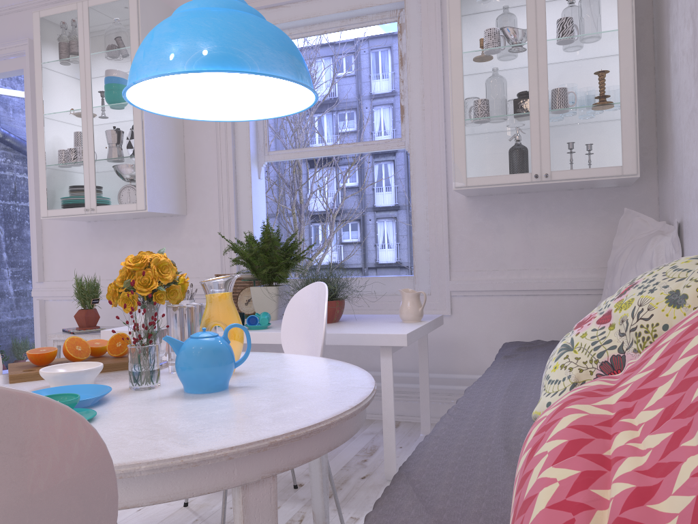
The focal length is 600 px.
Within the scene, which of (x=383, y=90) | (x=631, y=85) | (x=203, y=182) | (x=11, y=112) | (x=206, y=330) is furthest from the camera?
(x=11, y=112)

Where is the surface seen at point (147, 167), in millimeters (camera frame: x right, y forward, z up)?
(-1187, 3561, 556)

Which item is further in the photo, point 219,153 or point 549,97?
point 219,153

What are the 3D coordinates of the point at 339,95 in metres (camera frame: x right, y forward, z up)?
(-0.06, 3.69, 1.02)

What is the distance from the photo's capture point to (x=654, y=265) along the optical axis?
2.50 metres

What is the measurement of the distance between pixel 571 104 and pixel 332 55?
5.16 ft

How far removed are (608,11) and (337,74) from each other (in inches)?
62.5

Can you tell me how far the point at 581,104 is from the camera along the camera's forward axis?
2.72 meters

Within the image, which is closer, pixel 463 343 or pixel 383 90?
pixel 463 343

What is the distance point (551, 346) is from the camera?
2789mm

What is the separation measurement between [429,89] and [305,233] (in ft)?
13.4

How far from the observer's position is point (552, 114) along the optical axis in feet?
9.07

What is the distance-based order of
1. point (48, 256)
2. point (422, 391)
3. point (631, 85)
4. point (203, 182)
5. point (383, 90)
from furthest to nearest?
1. point (48, 256)
2. point (203, 182)
3. point (383, 90)
4. point (422, 391)
5. point (631, 85)

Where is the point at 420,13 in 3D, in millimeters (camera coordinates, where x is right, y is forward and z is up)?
(401, 3399, 1393)

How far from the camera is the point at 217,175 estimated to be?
381cm

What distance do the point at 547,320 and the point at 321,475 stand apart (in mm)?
1817

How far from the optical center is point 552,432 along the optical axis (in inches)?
28.8

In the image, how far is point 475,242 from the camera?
3286mm

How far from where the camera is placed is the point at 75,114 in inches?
146

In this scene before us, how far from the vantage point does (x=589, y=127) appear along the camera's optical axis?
8.90ft

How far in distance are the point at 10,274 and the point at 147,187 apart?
235cm

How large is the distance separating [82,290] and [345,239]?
387 cm

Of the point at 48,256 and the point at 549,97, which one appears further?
the point at 48,256
